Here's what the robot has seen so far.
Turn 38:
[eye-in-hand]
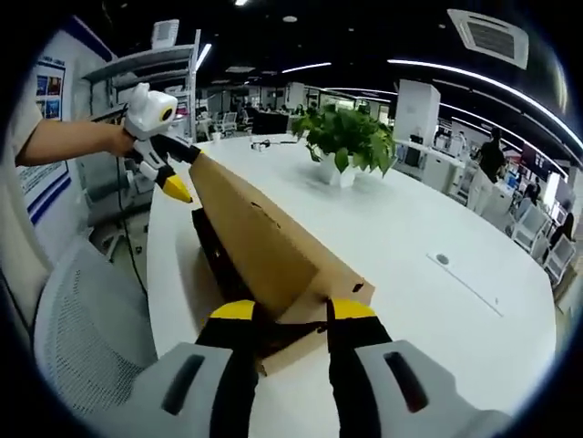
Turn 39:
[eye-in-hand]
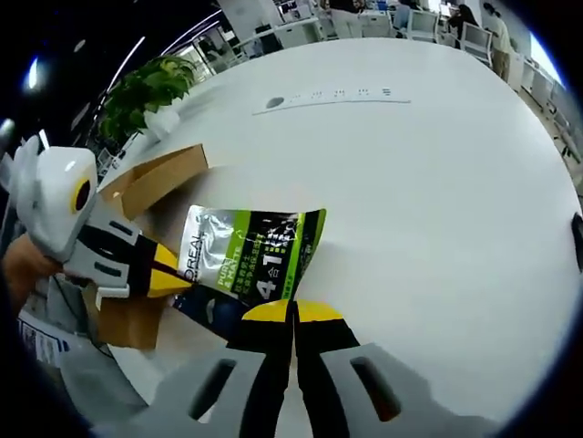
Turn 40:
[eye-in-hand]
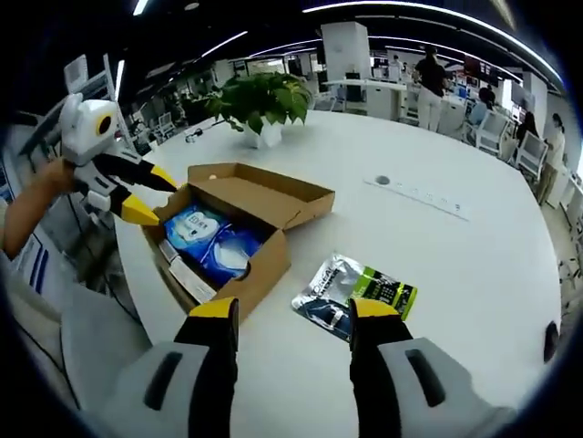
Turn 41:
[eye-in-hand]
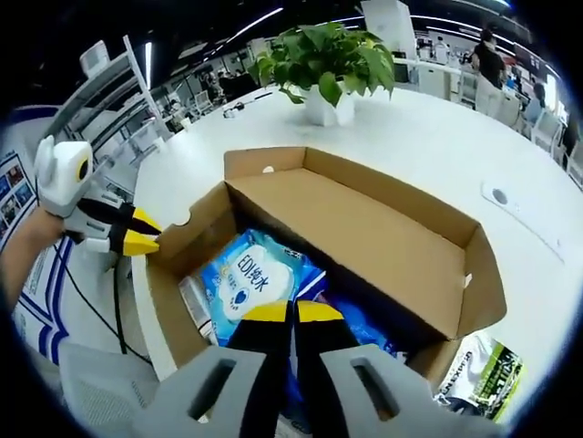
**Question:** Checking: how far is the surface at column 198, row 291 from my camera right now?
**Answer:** About 20.8 centimeters

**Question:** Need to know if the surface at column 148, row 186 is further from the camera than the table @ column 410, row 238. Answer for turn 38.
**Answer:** Yes

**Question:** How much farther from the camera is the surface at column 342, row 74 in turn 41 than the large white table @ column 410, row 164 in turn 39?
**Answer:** 15.8 centimeters

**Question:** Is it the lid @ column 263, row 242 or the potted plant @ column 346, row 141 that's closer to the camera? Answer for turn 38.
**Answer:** The lid

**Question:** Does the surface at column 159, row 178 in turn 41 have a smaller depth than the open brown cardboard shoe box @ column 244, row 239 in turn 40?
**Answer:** No

